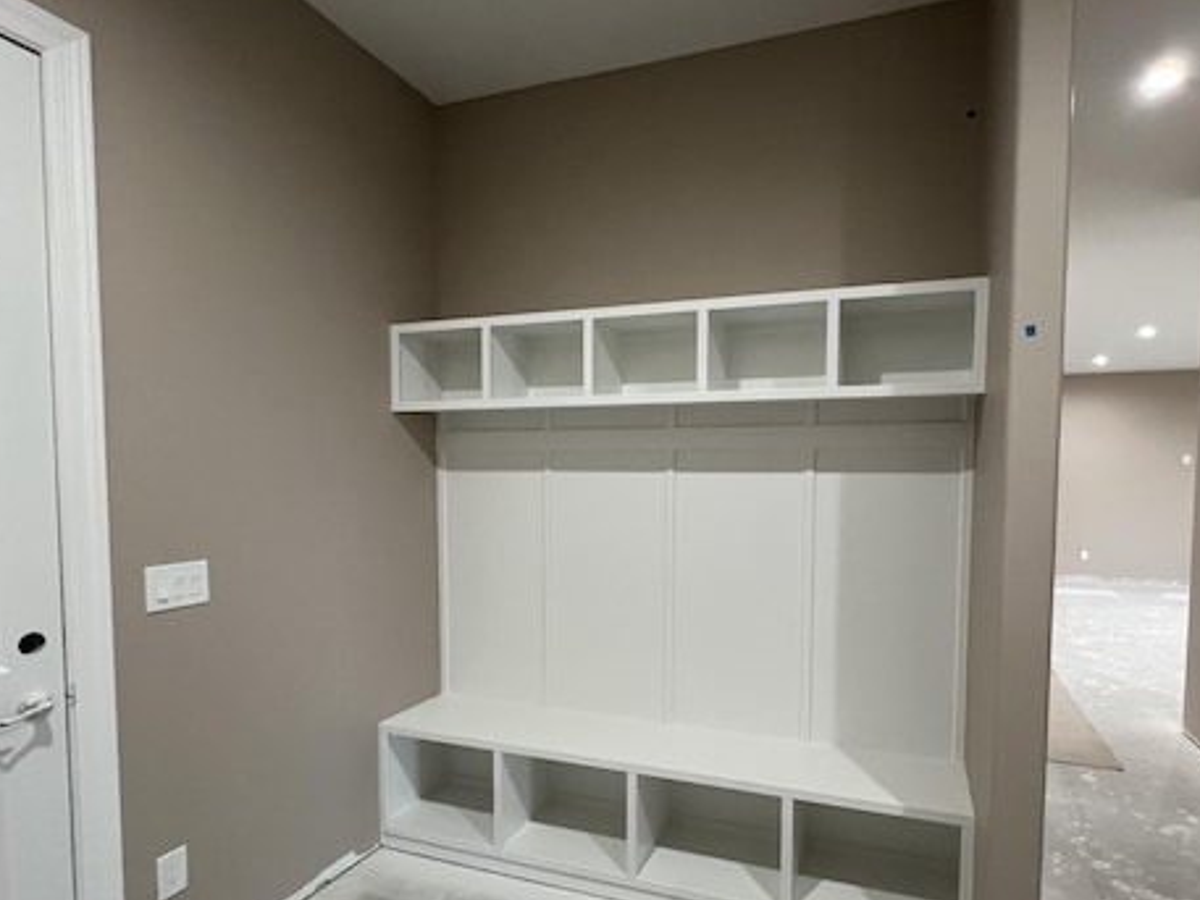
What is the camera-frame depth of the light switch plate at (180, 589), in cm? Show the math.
Edge pixels: (143, 586), (210, 586)
True size across the line of sight ≈ 17.7 cm
Size in pixels = 210 − 143 = 67 px
Focal length ≈ 690 px
Depth = focal length × true size ÷ size in pixels = 690 × 17.7 ÷ 67 = 182.3 cm
